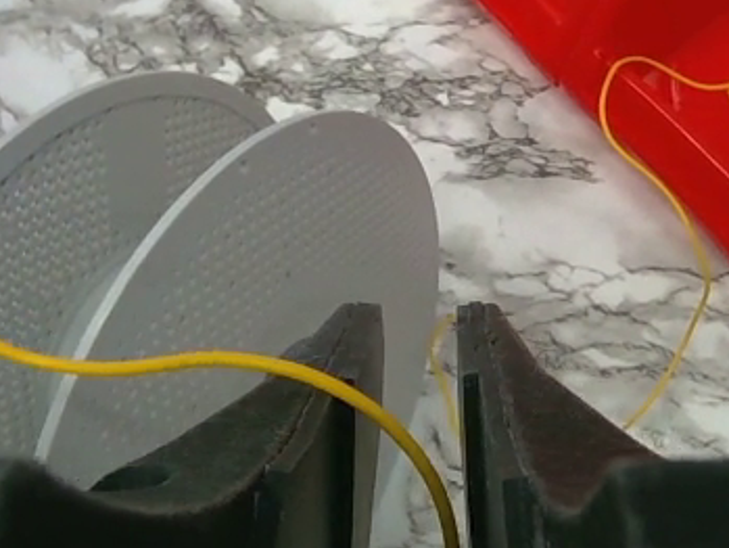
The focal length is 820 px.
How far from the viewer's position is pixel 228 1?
488 millimetres

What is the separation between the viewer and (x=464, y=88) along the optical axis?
1.339 feet

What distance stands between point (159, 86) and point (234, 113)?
0.133 ft

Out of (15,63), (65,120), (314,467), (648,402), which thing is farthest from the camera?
(15,63)

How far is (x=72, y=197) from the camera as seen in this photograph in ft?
0.81

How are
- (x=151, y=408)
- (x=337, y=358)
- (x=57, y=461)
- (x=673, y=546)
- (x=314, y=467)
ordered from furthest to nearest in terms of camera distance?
(x=151, y=408), (x=57, y=461), (x=337, y=358), (x=314, y=467), (x=673, y=546)

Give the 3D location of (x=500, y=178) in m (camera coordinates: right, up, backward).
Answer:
(0.065, 0.045, -0.384)

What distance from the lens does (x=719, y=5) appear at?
35.8cm

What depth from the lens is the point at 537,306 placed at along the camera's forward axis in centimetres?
35.7

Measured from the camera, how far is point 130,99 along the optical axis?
25.5cm

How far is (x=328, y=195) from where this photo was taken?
0.24 meters

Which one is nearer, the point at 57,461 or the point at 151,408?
the point at 57,461

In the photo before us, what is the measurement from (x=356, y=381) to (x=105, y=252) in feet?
0.55

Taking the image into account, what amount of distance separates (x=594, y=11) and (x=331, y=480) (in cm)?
27.9

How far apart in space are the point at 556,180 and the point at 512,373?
28.4 centimetres

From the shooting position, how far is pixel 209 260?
8.15 inches

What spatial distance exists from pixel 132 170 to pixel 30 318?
5.4 cm

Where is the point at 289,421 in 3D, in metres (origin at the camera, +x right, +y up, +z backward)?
(-0.008, -0.016, -0.093)

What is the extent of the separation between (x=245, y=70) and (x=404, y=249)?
0.704 ft

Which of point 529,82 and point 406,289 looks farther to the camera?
point 529,82

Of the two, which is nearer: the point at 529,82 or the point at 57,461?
the point at 57,461

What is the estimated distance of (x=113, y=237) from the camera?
0.27 metres

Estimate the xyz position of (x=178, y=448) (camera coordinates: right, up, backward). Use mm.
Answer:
(-19, -18, -87)
